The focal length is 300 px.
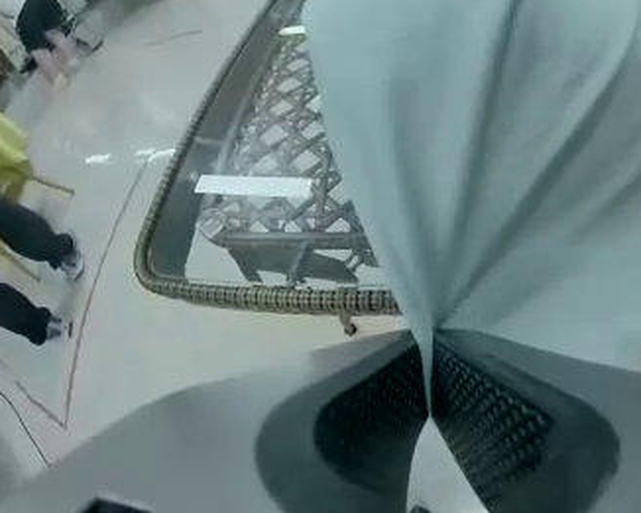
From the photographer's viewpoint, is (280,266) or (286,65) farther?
(286,65)

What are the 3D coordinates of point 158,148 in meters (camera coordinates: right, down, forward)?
(-0.845, -0.492, 1.459)

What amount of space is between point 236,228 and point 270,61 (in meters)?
0.253

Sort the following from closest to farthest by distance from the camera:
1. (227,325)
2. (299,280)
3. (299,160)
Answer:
1. (299,280)
2. (299,160)
3. (227,325)

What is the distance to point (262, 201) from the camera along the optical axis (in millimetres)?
289

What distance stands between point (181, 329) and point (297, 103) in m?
0.960

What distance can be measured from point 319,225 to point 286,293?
6.5 cm

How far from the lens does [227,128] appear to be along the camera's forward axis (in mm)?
341

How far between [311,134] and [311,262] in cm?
14.3

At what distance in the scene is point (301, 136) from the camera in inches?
12.13

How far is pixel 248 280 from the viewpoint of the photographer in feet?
0.836

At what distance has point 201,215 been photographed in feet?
0.981

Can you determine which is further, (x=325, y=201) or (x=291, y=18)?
(x=291, y=18)

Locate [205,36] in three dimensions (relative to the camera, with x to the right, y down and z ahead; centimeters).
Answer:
(-94.9, -148.6, 184.5)

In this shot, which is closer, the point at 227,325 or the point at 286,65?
the point at 286,65

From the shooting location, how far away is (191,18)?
2.087m

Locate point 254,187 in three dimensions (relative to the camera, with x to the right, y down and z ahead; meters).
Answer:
(-0.066, -0.065, 0.299)

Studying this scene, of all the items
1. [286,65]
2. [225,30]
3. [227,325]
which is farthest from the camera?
[225,30]

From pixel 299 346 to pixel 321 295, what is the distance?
0.725 metres

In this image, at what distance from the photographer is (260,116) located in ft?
1.100

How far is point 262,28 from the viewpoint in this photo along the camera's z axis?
1.330 ft

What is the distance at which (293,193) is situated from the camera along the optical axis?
0.284 metres

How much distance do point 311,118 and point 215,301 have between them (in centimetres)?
20.7
